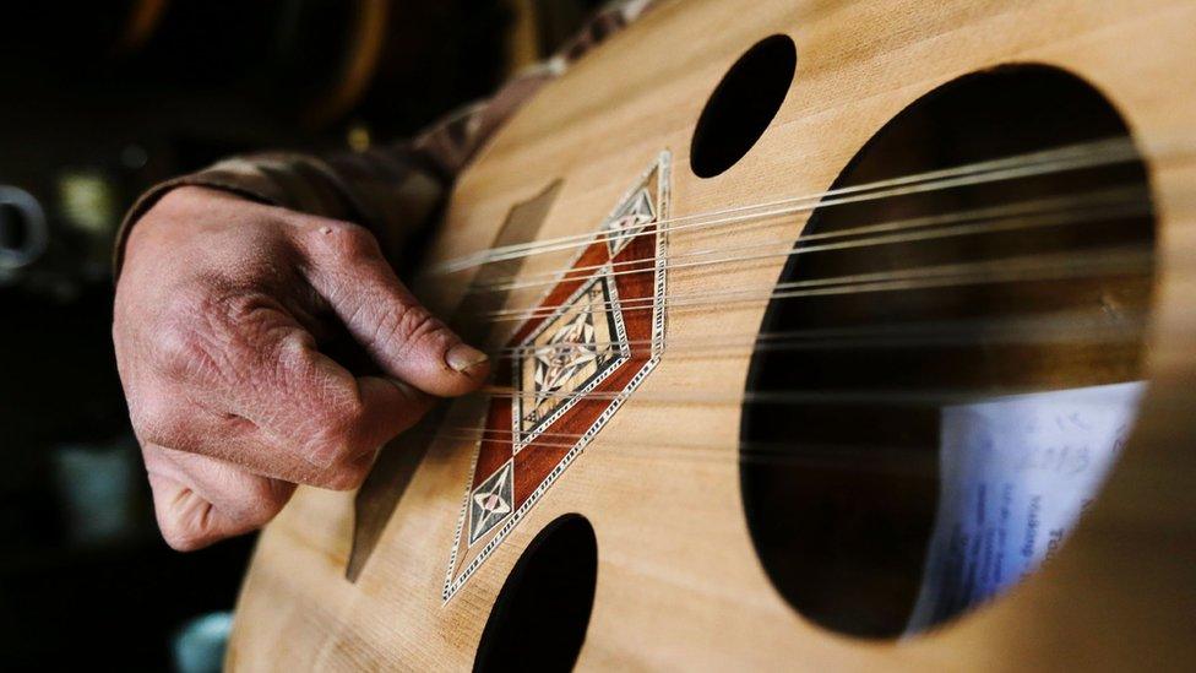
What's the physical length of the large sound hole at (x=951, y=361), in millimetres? 128
